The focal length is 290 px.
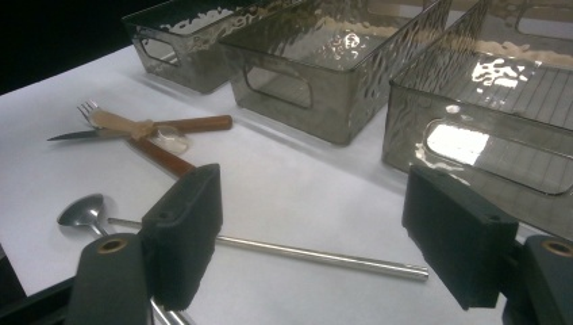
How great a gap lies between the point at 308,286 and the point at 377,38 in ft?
1.275

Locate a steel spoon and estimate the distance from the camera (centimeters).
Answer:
(83,210), 23.8 centimeters

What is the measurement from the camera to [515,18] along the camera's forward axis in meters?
0.337

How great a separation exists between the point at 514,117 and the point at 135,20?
0.444 meters

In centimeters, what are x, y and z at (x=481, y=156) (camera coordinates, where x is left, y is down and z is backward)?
(-16.5, -0.6, -24.5)

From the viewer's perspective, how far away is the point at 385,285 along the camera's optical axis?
18.1cm

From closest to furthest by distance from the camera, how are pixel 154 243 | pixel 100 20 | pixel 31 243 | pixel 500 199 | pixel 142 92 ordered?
pixel 154 243 < pixel 500 199 < pixel 31 243 < pixel 142 92 < pixel 100 20

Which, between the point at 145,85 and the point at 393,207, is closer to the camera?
the point at 393,207

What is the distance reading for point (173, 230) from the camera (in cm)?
6.7

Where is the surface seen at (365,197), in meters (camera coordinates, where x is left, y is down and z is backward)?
(-0.063, 0.026, -0.232)

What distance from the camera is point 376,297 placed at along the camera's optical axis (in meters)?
0.177

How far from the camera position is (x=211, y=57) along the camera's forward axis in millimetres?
356

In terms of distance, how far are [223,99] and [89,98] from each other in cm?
19.7

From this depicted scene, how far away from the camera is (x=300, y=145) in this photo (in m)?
0.284

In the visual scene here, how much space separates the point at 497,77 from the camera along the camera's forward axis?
33.5cm

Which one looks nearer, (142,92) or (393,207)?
(393,207)

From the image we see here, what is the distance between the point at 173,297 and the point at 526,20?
44.6cm

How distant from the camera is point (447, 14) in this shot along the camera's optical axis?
1.205 ft
